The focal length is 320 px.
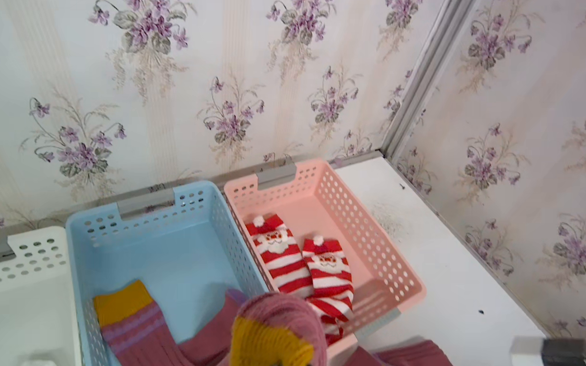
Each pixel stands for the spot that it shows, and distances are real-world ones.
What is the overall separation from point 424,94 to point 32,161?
0.739m

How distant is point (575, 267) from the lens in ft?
1.854

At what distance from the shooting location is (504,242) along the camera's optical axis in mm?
662

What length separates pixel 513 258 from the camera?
0.653 m

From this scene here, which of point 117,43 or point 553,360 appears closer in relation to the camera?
point 553,360

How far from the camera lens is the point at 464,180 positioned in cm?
71.3

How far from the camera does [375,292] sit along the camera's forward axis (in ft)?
1.769

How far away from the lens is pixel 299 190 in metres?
0.637

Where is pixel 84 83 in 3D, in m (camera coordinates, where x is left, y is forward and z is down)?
(0.267, 0.416, -0.118)

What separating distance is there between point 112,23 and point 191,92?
0.432ft

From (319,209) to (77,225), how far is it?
15.98 inches

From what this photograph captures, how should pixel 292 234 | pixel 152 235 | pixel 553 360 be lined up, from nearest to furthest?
pixel 553 360
pixel 152 235
pixel 292 234

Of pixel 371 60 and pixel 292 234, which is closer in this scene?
pixel 292 234

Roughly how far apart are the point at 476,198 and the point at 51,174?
0.784 m

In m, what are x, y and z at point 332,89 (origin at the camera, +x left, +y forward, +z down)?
(-0.078, 0.651, -0.173)

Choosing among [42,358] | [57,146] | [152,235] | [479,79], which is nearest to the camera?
[42,358]

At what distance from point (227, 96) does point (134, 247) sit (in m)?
0.275

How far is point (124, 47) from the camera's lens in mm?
415

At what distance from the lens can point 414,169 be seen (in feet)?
2.699

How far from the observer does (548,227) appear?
1.937 ft

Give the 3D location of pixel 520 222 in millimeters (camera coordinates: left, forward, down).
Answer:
(-450, 631, 76)

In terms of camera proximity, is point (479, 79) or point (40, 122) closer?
point (40, 122)

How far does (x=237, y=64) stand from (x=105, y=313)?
15.18 inches
